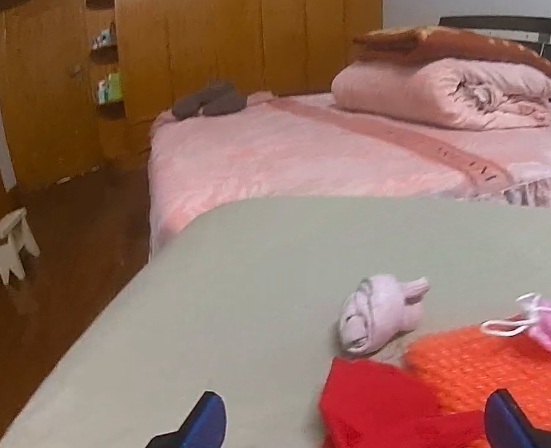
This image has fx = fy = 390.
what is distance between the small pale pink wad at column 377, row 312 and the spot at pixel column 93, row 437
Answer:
7.5 inches.
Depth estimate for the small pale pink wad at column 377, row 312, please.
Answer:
8.3 inches.
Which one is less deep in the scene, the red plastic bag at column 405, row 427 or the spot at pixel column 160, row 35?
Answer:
The red plastic bag at column 405, row 427.
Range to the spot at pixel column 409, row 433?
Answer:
5.7 inches.
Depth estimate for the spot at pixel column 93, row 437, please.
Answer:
7.4 inches.
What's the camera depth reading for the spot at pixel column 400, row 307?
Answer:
8.5 inches.
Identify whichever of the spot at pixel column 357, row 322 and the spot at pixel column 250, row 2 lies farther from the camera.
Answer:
The spot at pixel column 250, row 2.
